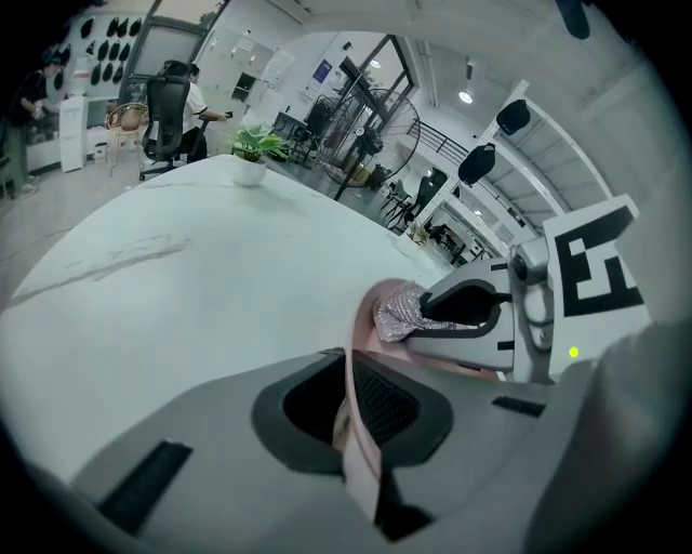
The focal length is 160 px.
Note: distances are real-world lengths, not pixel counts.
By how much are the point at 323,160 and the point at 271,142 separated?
3.866 meters

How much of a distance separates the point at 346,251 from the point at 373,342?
0.146 meters

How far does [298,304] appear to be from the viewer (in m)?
0.139

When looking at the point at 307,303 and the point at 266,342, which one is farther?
the point at 307,303

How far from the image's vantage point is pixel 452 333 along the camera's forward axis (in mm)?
117

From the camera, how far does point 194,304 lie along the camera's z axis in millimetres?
87

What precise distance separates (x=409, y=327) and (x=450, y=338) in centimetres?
4.1

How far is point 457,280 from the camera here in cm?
13.6

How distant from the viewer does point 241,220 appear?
0.171 meters

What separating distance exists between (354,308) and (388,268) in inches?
5.81

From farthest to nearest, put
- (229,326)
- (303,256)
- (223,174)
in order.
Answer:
(223,174) > (303,256) > (229,326)

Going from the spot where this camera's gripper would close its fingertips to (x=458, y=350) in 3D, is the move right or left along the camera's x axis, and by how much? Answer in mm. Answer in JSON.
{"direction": "right", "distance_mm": 81}

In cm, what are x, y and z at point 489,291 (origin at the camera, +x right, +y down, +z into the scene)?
(11.6, 1.5, 10.6)

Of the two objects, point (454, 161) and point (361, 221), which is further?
point (454, 161)

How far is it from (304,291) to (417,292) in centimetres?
11.4

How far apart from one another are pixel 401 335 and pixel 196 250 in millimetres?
203

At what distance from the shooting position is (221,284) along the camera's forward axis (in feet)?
0.358

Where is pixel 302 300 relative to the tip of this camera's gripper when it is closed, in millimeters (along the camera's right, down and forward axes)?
(-47, -28, 34)

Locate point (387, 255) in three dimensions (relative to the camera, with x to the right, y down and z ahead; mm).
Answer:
(89, -35, 335)

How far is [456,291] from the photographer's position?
0.131 metres

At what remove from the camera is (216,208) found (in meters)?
0.160

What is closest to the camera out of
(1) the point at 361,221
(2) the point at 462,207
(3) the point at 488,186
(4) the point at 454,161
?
(1) the point at 361,221

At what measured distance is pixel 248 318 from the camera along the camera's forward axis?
0.105 metres

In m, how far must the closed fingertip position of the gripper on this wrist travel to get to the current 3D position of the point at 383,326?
0.050

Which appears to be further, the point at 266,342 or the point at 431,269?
the point at 431,269

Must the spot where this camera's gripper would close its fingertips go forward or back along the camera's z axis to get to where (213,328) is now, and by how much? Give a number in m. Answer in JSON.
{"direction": "back", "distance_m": 0.024}

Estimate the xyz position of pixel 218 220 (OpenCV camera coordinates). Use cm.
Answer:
(-14.0, -5.8, 15.0)
